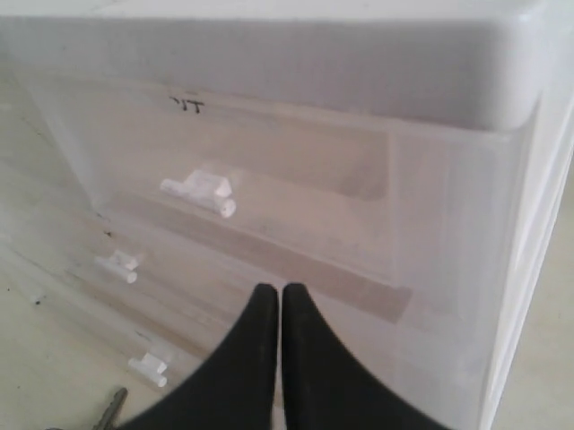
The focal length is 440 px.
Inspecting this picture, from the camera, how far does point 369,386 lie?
71 millimetres

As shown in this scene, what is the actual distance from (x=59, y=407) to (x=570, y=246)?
14.52 inches

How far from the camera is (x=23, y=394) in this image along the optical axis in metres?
0.30

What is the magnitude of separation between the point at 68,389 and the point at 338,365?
29.0cm

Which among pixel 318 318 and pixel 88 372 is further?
pixel 88 372

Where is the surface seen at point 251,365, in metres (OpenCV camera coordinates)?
(-0.006, 0.029, 0.077)

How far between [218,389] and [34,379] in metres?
0.31

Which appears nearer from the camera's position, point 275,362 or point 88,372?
point 275,362

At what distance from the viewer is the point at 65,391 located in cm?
30.0

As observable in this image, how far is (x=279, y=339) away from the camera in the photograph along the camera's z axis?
3.97 inches

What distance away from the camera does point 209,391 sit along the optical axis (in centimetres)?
6.8

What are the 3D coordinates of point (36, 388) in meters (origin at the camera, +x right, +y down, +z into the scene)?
(-0.172, 0.130, 0.307)

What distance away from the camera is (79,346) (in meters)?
0.33

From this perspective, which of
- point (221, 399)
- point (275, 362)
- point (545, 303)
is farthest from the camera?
point (545, 303)

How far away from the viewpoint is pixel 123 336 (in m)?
0.33

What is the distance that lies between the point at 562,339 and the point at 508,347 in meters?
0.03

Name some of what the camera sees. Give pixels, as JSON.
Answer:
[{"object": "fainter label", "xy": [187, 105]}]

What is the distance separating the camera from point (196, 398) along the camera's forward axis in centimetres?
6.6
